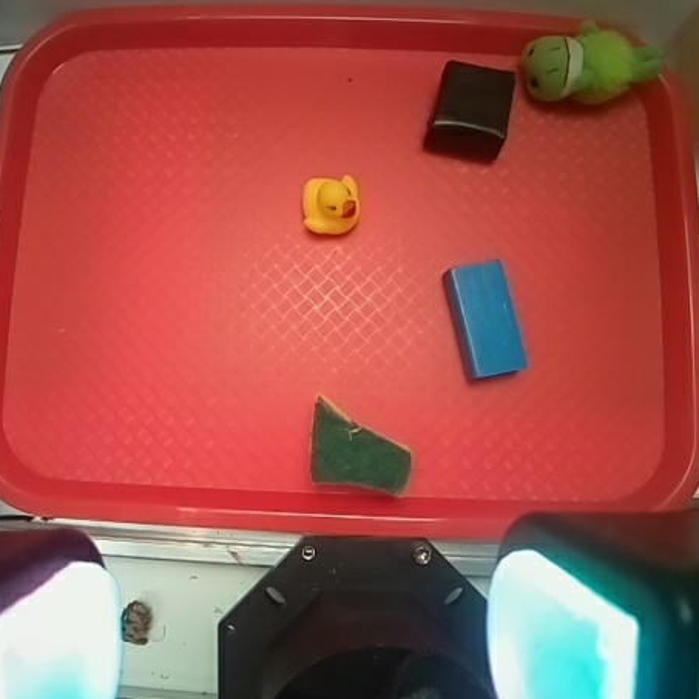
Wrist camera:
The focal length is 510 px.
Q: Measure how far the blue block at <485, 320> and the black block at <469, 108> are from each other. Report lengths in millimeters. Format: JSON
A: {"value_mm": 115}
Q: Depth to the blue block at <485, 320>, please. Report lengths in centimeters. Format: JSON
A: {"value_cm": 26.5}
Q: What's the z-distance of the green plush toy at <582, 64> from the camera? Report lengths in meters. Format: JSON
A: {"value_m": 0.261}
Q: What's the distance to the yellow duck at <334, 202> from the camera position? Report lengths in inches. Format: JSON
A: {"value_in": 10.7}
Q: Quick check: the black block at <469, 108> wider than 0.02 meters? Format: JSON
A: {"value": true}
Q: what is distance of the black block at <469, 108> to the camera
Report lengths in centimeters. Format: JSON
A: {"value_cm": 26.7}
